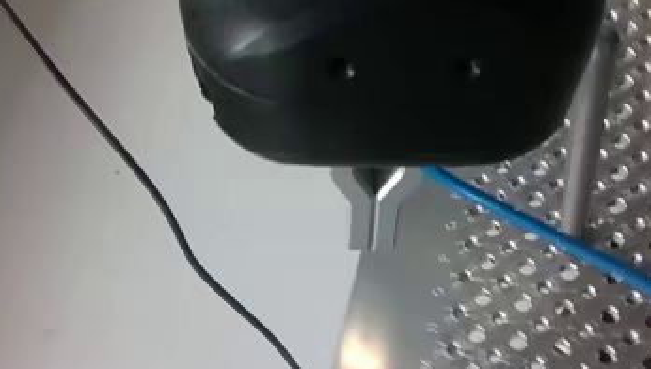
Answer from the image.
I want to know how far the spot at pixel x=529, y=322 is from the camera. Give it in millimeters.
That's 286 mm.
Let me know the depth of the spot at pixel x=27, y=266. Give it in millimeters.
1158 mm from the camera.
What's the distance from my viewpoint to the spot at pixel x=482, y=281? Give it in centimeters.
Roughly 30.4 cm from the viewpoint.
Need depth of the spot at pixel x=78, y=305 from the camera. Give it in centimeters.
Looks like 106.8 cm.
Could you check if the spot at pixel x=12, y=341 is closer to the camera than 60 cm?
No.
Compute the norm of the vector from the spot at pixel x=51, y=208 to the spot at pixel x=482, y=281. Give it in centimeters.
Around 112.3 cm.
